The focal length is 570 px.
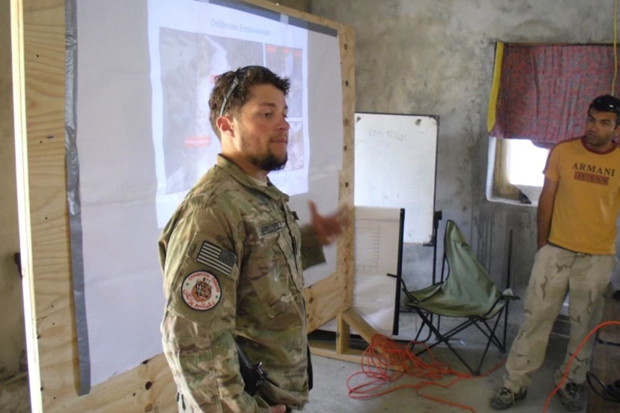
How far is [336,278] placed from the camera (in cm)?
326

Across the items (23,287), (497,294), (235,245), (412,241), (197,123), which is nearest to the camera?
(235,245)

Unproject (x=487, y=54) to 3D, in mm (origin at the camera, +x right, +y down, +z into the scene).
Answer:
(1251, -1067, 3942)

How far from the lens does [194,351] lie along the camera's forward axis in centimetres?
126

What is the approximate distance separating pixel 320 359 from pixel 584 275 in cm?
165

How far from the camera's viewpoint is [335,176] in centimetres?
311

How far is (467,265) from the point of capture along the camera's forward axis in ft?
11.8

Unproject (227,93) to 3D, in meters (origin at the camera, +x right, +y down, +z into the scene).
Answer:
(-0.22, -0.30, 1.51)

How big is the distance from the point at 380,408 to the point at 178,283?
6.76ft

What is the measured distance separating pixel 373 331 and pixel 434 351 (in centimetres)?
51

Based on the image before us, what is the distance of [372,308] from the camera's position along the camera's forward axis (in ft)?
11.6

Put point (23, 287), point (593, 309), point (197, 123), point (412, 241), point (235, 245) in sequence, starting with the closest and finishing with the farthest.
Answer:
1. point (235, 245)
2. point (23, 287)
3. point (197, 123)
4. point (593, 309)
5. point (412, 241)

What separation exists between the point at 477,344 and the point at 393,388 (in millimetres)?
927

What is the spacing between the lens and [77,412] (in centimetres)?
176

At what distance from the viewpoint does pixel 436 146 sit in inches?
156

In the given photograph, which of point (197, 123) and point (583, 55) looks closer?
point (197, 123)

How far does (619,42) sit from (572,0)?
16.1 inches

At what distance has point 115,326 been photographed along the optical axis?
1.87m

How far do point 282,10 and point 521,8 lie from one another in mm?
2038

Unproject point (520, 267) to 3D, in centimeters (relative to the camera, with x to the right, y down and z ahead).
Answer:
(151, 44, 400)

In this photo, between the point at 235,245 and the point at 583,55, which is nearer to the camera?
the point at 235,245

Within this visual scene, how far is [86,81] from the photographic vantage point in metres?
1.70

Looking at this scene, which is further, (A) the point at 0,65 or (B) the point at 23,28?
(A) the point at 0,65
